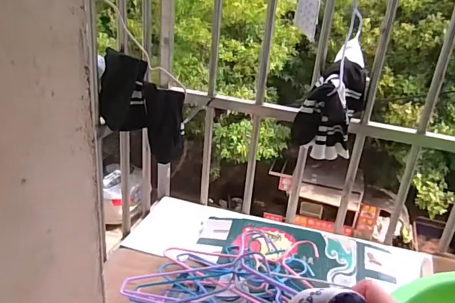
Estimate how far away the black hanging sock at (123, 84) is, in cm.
71.5
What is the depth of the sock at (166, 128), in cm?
75.1
